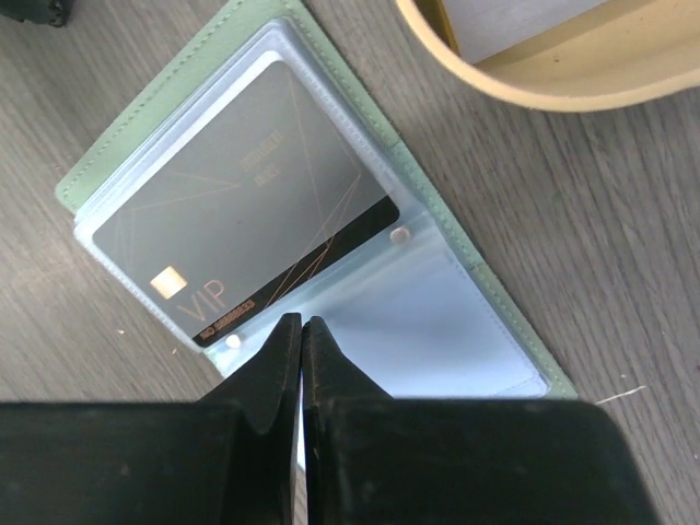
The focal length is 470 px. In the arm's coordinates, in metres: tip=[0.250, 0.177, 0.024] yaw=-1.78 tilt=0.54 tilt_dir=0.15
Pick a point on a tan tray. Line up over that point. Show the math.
Tan tray: at (638, 49)
Where the gripper would land: (309, 304)
Gap right in the image ~ 0.079 m
Gap up in the image ~ 0.078 m
Image right, in the arm's axes = (cos(yaw), sin(yaw)) = (cos(-1.78), sin(-1.78)) = (-0.208, -0.978)
Image up, in the arm's axes = (-sin(yaw), cos(yaw)) = (0.978, -0.208)
Move = gap right * image right + gap up * image up = 0.079 * (-0.208, -0.978) + 0.078 * (0.978, -0.208) = (0.060, -0.093) m
Goal = tip + move = (0.250, 0.177) + (0.060, -0.093) = (0.310, 0.084) m
Length of the move = sqrt(0.060**2 + (-0.093)**2) = 0.111 m
Lined up already (within 0.02 m)? 0.111 >= 0.02, so no
